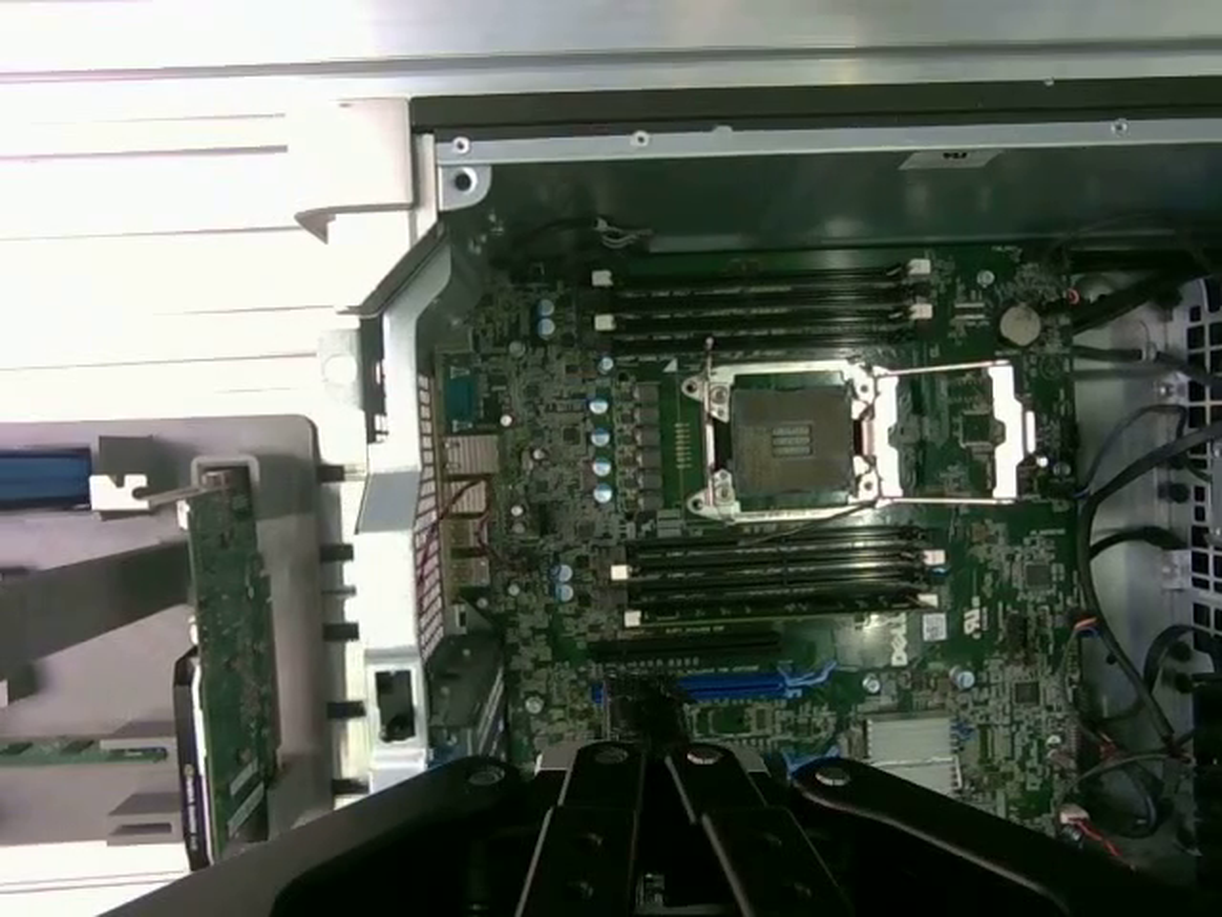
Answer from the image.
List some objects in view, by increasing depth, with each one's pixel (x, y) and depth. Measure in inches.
1. green circuit board card: [235, 696], 12.4 in
2. black cable: [520, 247], 12.8 in
3. black cable: [1135, 470], 12.9 in
4. black cable: [1148, 788], 14.2 in
5. black cable: [1159, 646], 14.2 in
6. blue plastic part: [716, 686], 14.2 in
7. green computer motherboard: [821, 499], 14.2 in
8. black cable: [1112, 306], 14.7 in
9. black cable: [1123, 356], 14.9 in
10. black cable: [1163, 539], 15.0 in

